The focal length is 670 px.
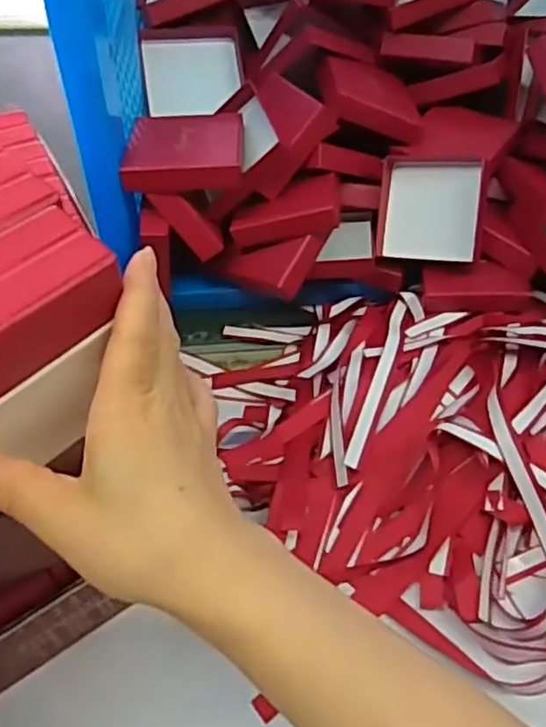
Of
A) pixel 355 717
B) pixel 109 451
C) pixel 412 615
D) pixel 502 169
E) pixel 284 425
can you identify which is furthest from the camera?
pixel 502 169

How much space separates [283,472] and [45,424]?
9.08 inches

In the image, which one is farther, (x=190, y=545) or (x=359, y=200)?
(x=359, y=200)

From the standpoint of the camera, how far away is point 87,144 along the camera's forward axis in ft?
1.575

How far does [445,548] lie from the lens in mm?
478

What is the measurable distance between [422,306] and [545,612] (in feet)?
0.837

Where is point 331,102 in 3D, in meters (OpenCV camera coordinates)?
(0.050, -0.221, 0.544)

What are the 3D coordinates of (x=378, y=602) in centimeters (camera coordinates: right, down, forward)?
(7.3, 16.0, 47.1)

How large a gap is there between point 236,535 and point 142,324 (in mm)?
92

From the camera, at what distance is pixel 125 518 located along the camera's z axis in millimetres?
260

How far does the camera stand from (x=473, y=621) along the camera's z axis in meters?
0.450

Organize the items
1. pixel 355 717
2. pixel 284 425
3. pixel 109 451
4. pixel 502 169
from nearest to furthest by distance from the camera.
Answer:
pixel 355 717 < pixel 109 451 < pixel 284 425 < pixel 502 169

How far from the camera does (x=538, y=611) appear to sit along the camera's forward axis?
0.461m

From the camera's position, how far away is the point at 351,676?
9.54 inches

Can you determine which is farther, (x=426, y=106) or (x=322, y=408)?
(x=426, y=106)

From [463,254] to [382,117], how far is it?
0.140 meters

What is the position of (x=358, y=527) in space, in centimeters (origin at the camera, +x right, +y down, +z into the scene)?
(6.2, 11.7, 49.7)

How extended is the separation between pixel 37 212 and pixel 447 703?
244mm

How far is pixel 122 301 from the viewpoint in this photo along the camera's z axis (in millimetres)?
285

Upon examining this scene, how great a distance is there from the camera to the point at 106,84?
0.475 m

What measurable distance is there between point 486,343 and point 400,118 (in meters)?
0.212

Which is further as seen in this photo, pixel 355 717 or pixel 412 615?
pixel 412 615

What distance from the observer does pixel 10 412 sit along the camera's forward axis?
0.305m
